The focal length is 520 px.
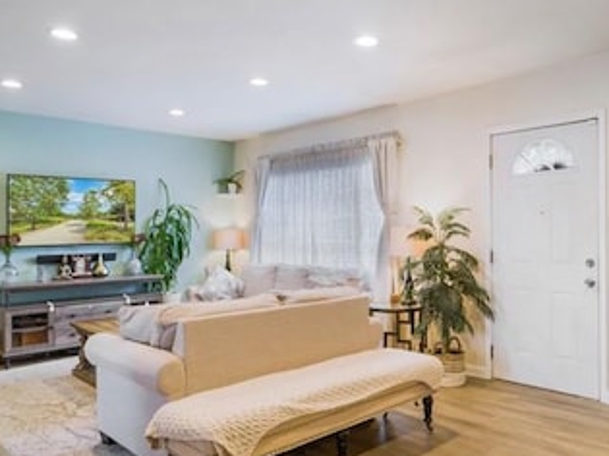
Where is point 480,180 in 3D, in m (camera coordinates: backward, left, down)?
(-4.43, -1.58, -0.42)

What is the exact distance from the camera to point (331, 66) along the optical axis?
406cm

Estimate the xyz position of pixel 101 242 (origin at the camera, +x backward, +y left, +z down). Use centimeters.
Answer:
(-665, 228, 16)

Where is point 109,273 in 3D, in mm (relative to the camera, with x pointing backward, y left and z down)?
(-6658, 2198, 518)

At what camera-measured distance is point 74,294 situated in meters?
6.43

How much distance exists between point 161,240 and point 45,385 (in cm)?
227

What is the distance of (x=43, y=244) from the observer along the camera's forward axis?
6.27 metres

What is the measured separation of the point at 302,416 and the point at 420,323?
2069 mm

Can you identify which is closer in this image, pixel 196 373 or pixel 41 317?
pixel 196 373

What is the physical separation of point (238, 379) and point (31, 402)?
7.81 ft

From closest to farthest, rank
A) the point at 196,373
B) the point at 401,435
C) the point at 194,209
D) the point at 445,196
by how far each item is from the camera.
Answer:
the point at 196,373
the point at 401,435
the point at 445,196
the point at 194,209

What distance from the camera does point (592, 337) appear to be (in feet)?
12.0

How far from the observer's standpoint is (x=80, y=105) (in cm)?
571

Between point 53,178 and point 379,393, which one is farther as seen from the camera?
point 53,178

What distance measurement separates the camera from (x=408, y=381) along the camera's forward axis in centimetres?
313

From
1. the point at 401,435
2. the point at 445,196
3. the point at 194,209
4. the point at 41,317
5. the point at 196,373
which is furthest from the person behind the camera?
the point at 194,209

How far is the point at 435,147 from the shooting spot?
4.83 meters

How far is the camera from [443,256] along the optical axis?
4.38m

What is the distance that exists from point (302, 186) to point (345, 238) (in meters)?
0.95

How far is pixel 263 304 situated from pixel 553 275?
7.62 feet

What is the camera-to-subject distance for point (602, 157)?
3521 millimetres

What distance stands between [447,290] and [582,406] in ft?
4.39
